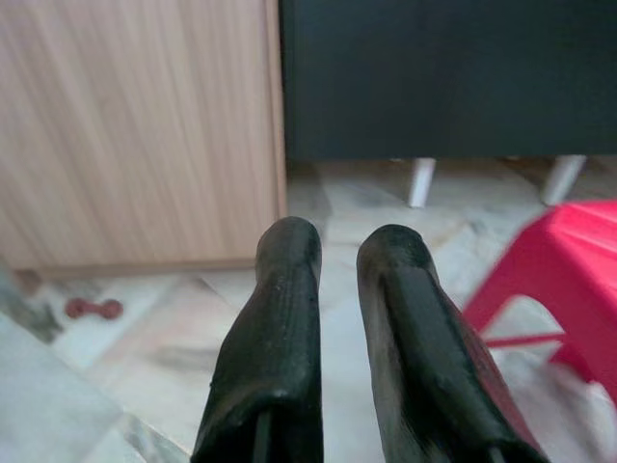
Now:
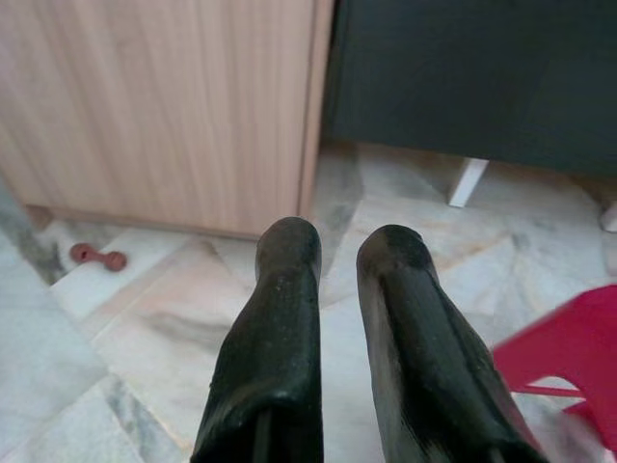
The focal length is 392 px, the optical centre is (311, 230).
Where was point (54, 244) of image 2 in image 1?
[46, 305]
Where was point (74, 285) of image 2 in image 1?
[73, 339]
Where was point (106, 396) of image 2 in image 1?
[124, 435]
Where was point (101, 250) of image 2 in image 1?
[95, 301]
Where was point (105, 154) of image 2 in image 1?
[93, 205]
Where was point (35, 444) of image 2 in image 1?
out of view
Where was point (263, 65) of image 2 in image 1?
[230, 100]
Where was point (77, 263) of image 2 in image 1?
[73, 318]
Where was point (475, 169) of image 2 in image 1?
[425, 171]
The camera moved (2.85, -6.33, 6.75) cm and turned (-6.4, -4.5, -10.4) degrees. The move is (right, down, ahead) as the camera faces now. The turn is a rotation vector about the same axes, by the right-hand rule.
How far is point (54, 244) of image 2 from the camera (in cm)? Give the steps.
Same point in image 1: (46, 305)
Lens distortion: small
Corrected for the turn = (46, 305) rotated by (6.4, 4.5, 10.4) degrees = (86, 215)
Parallax in x = 86 − 54 = 32 px
Pixels from centre = 86 − 311 = -225 px
Depth = (focal length × move right − pixels from centre × move ahead) / parallax = (392 × 2.85 − (-225) × 6.75) / 32 = (1117.2 − (-1518.75)) / 32 = 2635.95 / 32 = 82.4 cm
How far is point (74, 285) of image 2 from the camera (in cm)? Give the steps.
Same point in image 1: (73, 339)
Lens distortion: small
Corrected for the turn = (73, 339) rotated by (6.4, 4.5, 10.4) degrees = (106, 251)
Parallax in y = 251 − 285 = -34 px
Pixels from centre = 251 − 230 = 21 px
Depth = (focal length × move down − pixels from centre × move ahead) / parallax = (392 × (-6.33) − 21 × 6.75) / (-34) = (-2481.36 − 141.75) / (-34) = -2623.11 / (-34) = 77.2 cm
